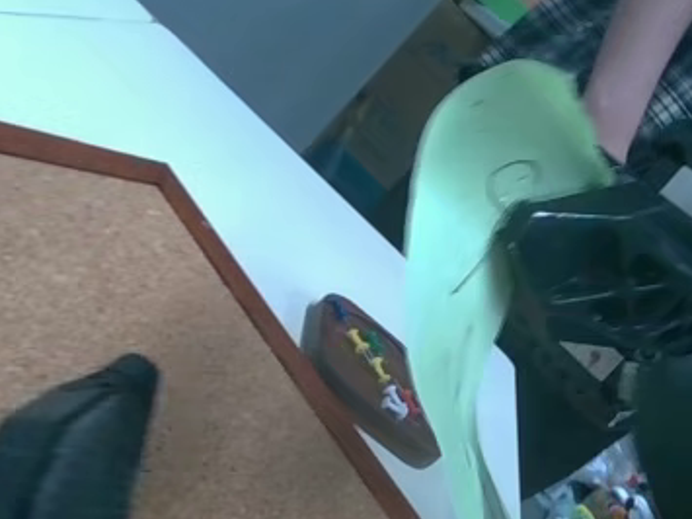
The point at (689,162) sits 17.2 centimetres from the camera.
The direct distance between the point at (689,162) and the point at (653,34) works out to 67.3 centimetres.
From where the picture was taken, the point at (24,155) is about 29.4 centimetres away.
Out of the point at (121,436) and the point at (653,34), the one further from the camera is the point at (653,34).
